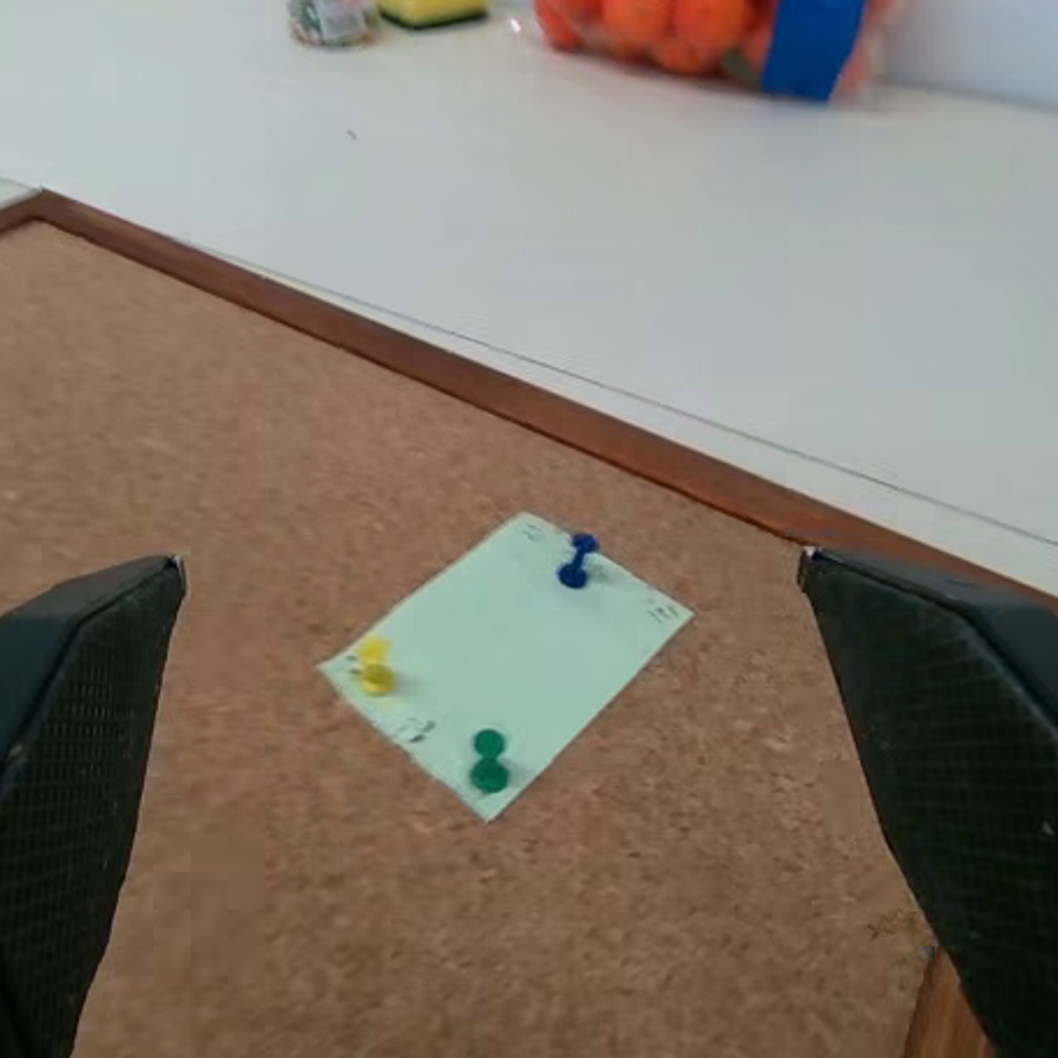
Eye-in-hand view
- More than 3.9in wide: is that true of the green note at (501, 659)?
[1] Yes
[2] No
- [2] No
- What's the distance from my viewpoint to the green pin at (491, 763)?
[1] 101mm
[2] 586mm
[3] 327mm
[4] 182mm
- [4] 182mm
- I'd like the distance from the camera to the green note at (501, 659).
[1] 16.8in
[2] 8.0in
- [2] 8.0in
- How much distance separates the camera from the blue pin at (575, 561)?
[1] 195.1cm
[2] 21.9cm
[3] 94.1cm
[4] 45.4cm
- [2] 21.9cm
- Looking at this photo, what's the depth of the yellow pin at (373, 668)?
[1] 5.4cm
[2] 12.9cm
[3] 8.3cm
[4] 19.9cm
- [4] 19.9cm
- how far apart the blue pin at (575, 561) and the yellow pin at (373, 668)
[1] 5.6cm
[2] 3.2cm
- [1] 5.6cm
